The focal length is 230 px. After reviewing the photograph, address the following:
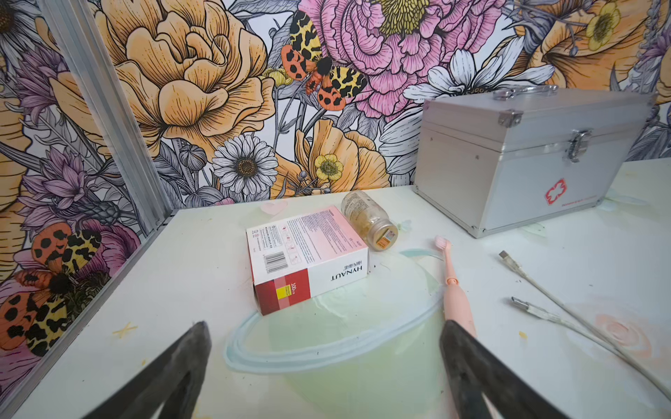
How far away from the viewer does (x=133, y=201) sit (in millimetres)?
433

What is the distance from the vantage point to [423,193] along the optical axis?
445mm

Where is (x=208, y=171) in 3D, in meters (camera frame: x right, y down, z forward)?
(-0.238, -0.058, 0.469)

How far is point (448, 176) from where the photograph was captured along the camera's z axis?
37.1 cm

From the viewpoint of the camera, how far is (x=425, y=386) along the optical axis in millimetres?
194

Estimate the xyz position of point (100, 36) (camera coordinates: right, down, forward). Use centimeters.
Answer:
(-34.7, -23.7, 35.8)

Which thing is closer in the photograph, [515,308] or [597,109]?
[515,308]

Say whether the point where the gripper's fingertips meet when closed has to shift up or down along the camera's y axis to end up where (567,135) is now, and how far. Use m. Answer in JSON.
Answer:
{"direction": "up", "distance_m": 0.130}

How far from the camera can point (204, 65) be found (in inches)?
15.31

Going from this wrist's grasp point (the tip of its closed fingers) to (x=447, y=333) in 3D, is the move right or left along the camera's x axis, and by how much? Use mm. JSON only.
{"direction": "right", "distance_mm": 47}

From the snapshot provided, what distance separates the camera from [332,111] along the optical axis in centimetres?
44.4

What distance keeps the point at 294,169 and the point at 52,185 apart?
1.127 ft

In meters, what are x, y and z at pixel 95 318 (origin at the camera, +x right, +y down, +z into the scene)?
(-0.263, 0.123, 0.266)

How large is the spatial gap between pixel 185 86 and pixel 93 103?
13.3cm

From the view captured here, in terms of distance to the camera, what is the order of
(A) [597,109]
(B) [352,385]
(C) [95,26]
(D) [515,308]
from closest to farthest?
(B) [352,385]
(D) [515,308]
(A) [597,109]
(C) [95,26]

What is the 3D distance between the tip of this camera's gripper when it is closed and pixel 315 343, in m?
0.156

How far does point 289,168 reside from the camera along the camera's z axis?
487 mm

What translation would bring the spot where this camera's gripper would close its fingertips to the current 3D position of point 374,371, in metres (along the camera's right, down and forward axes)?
(0.040, 0.088, 0.110)

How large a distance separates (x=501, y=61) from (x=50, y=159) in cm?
72.0

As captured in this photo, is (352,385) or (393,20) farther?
(393,20)

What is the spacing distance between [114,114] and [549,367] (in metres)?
0.628

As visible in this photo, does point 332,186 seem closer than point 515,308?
No

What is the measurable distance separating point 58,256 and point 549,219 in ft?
2.286

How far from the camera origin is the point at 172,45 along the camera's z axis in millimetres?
373

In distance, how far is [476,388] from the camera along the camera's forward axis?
0.083 m

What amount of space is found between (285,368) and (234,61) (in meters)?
0.418

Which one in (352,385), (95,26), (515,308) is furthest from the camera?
(95,26)
